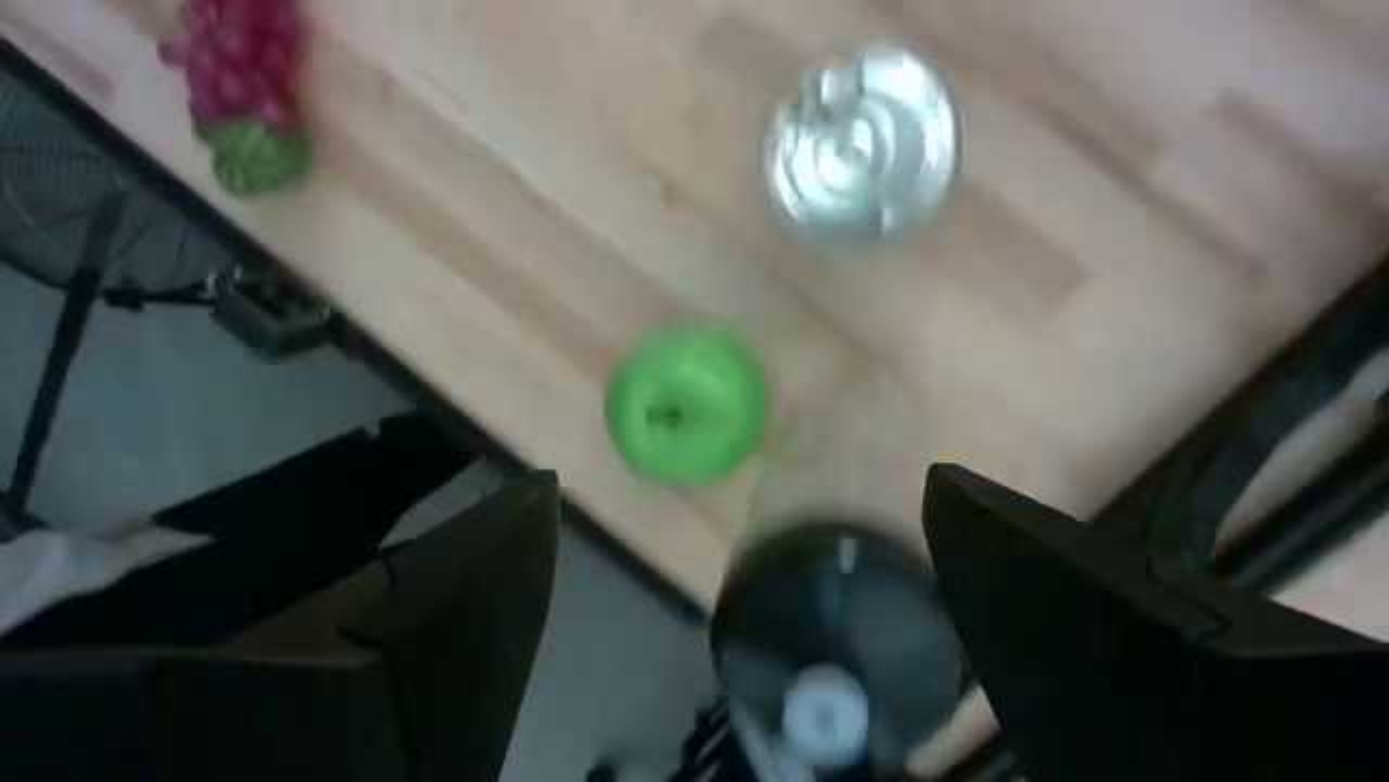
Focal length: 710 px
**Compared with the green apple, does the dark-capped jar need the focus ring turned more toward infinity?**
no

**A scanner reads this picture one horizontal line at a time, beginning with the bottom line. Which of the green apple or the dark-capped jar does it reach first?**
the dark-capped jar

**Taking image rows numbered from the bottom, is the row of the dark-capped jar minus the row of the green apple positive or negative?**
negative

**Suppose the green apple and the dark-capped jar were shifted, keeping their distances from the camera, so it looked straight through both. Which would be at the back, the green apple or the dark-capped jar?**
the green apple

